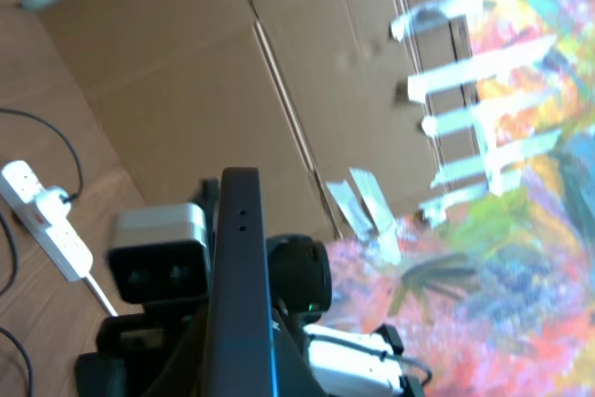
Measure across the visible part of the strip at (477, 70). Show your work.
Actual span ≈ 33.0 cm
Opposite edges: (408, 92), (551, 47)
Apparent span = √((551 - 408)² + (92 - 47)²) = 150 px
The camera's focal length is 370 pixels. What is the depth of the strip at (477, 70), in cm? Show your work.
Distance = focal length · actual span / apparent span = 370 · 33.0 / 150 = 81.4 cm
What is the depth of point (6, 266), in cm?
50.3
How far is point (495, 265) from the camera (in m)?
1.049
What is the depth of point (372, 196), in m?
0.966
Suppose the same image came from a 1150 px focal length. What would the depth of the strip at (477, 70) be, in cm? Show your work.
Distance = focal length · actual span / apparent span = 1150 · 33.0 / 150 = 253.0 cm
